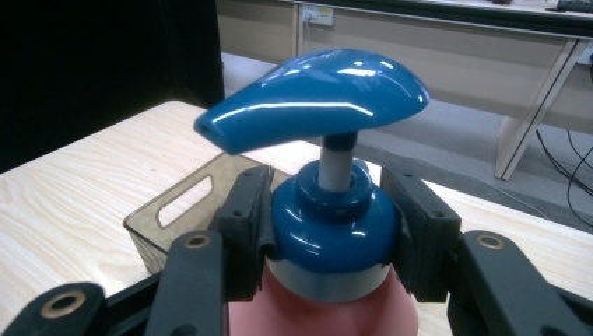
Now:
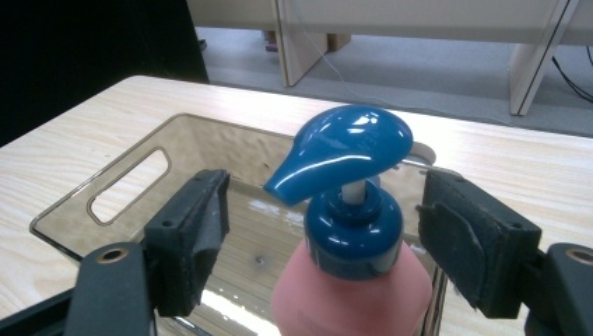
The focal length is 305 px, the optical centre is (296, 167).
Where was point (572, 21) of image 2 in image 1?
[553, 105]
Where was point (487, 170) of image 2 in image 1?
hidden
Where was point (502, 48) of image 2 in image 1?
[495, 115]
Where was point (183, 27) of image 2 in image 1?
[212, 54]
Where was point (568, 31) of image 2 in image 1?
[549, 113]
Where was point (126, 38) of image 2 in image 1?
[158, 55]
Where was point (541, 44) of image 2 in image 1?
[526, 120]
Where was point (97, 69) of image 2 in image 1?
[127, 79]
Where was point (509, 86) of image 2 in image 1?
[497, 151]
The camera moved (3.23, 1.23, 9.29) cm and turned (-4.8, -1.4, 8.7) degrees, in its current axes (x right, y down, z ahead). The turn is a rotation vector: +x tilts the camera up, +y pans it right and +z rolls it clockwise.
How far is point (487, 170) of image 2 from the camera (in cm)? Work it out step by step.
In image 1: hidden, so can't triangulate
Depth ≈ 30.8 cm
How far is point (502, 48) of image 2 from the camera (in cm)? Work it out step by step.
In image 1: (495, 115)
Lens distortion: small
Without the rotation = (495, 115) rotated by (4.8, 1.4, -8.7) degrees = (498, 56)
Parallax in y = 56 − 48 = 8 px, too small to triangulate
Depth ≈ 191.5 cm
